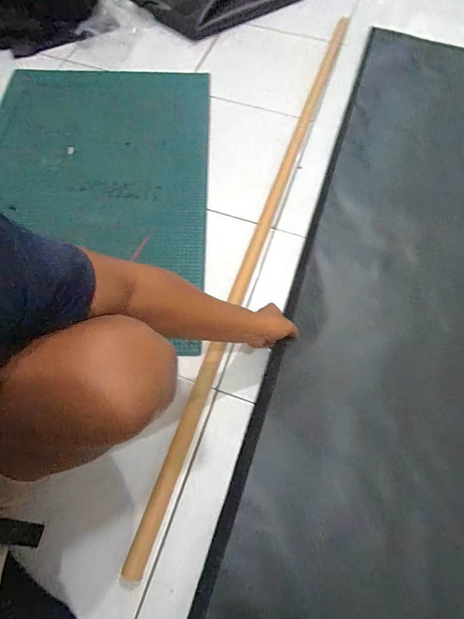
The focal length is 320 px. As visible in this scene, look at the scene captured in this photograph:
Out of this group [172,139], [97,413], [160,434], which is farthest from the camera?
[172,139]

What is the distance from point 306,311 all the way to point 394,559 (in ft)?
1.386

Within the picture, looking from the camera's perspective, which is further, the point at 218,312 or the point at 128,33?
the point at 128,33

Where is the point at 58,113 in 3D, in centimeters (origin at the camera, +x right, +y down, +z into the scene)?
(-48.5, -54.9, 88.4)

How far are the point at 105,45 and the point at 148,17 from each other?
200mm

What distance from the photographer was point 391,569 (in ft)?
1.539

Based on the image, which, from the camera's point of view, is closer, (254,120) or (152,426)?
(152,426)

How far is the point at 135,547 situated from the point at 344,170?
910 mm

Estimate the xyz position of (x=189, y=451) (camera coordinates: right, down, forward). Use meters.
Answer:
(-0.076, 0.254, 0.564)

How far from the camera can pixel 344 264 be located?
0.701 meters

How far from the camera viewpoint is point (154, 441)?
0.563 meters

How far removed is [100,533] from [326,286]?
0.603 metres

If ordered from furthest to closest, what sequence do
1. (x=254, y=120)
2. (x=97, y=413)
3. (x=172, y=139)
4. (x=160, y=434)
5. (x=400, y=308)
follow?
(x=254, y=120), (x=172, y=139), (x=400, y=308), (x=160, y=434), (x=97, y=413)

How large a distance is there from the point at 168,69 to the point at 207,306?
3.174 feet

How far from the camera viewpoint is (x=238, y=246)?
85.6 centimetres

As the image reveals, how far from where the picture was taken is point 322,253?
0.709 meters

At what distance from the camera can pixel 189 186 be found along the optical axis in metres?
0.802

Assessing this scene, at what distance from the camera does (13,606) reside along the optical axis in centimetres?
44.4

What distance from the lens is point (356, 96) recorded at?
912 mm

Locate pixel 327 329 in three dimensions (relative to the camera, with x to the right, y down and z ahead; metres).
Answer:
(0.195, 0.041, 0.645)

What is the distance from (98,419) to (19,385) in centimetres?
6.7

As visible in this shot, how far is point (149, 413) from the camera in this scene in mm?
259

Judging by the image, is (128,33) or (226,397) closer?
(226,397)
